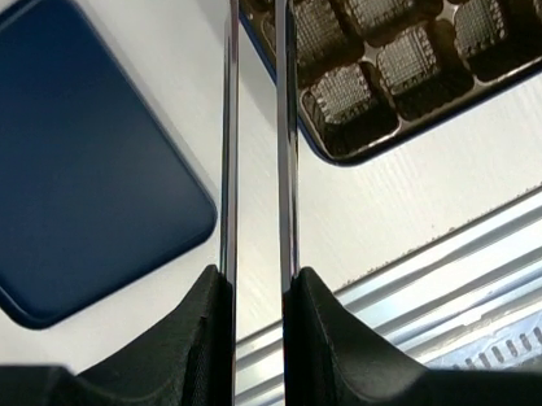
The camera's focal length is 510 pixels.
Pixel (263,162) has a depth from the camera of 34 centimetres.
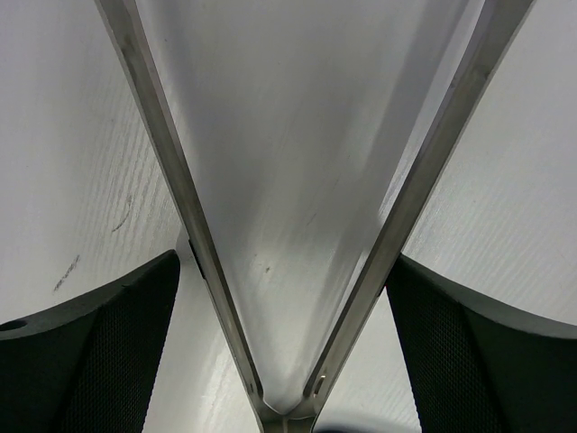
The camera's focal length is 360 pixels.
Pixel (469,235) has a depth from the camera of 15 centimetres.
